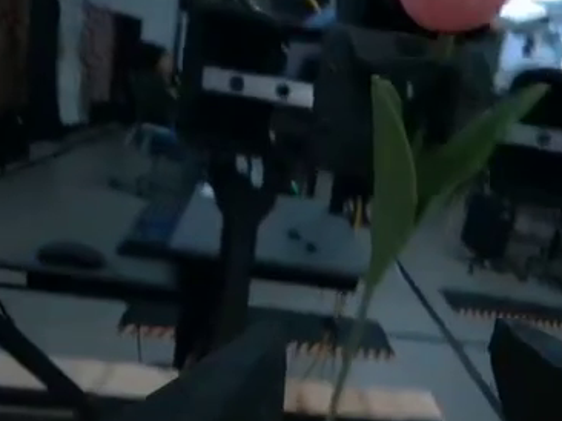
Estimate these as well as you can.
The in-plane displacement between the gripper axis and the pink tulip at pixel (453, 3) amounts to 3.9 cm right and 8.3 cm up.
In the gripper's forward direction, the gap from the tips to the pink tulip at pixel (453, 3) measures 16.3 cm.
